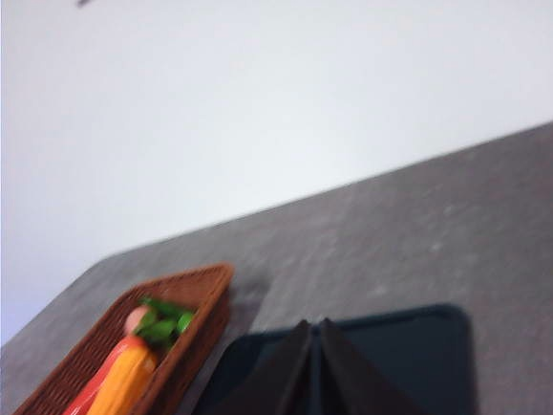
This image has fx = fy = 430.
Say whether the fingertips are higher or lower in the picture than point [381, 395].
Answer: Higher
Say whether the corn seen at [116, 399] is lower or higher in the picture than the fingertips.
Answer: Lower
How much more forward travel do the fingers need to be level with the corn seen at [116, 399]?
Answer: Around 234mm
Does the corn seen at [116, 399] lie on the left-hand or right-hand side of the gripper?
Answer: Left
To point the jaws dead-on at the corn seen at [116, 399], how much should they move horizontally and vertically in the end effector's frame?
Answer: Left: 194mm / down: 240mm
